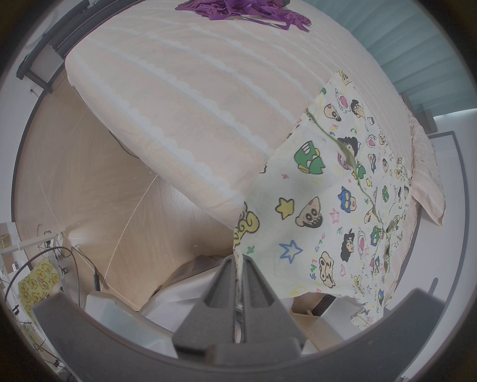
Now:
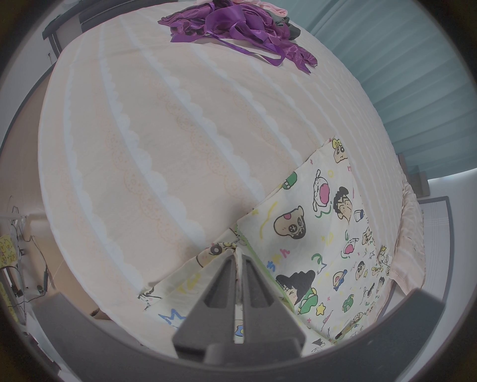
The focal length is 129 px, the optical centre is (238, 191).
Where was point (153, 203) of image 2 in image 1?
[261, 100]
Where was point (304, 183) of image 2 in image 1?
[331, 93]
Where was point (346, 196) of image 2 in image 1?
[358, 104]
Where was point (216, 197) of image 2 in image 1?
[292, 97]
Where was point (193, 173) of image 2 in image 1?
[276, 86]
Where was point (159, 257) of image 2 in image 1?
[273, 129]
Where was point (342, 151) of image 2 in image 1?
[346, 77]
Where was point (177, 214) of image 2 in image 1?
[276, 105]
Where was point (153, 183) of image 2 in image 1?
[257, 91]
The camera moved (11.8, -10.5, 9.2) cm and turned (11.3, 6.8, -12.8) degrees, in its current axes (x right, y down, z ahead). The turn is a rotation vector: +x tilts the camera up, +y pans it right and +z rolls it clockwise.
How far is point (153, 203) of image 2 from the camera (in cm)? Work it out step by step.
Same point in image 1: (261, 100)
Lens distortion: too large to triangulate
Depth ≈ 10.6 cm
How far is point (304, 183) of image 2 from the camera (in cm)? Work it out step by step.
Same point in image 1: (331, 93)
Lens distortion: too large to triangulate
Depth ≈ 15.3 cm
